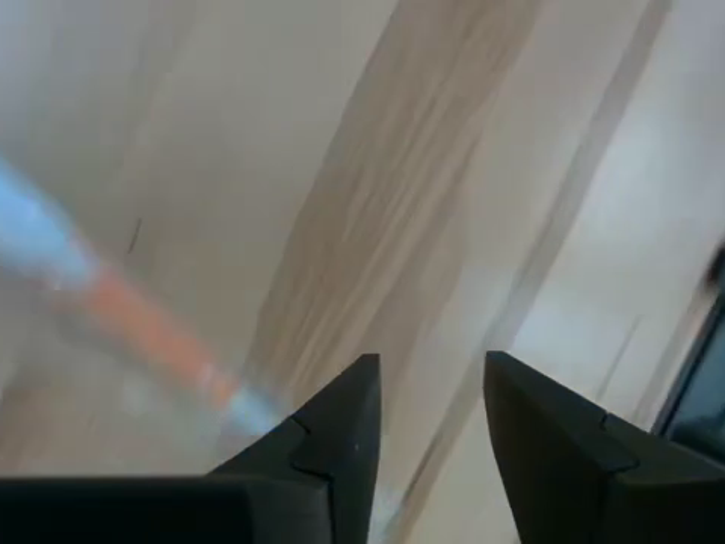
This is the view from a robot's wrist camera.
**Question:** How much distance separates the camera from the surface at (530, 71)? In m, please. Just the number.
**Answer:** 0.171

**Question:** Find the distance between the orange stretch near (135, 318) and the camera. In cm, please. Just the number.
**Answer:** 13.2

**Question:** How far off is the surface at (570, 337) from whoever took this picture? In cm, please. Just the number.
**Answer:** 21.0

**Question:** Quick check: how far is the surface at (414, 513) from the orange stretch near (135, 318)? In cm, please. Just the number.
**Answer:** 12.9

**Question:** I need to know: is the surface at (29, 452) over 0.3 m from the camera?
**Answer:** No.

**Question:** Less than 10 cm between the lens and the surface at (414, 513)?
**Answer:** No.

